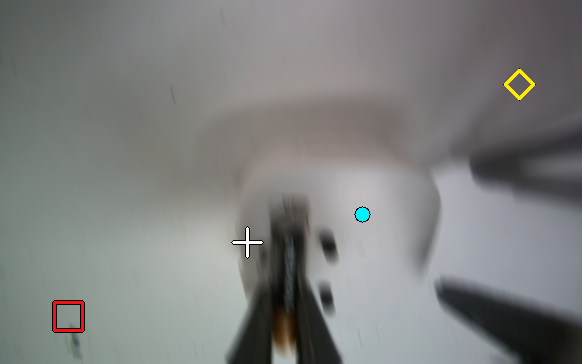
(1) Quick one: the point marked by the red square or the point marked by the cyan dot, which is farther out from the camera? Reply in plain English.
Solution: Out of the point marked by the cyan dot and the point marked by the red square, the one further from the camera is the point marked by the red square.
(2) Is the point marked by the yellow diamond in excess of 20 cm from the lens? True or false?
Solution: False.
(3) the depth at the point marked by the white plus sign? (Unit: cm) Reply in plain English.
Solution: From where the picture was taken, the point marked by the white plus sign is about 9.2 cm away.
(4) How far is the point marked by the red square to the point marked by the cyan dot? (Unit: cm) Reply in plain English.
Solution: distance from the point marked by the red square to the point marked by the cyan dot is roughly 21.9 cm
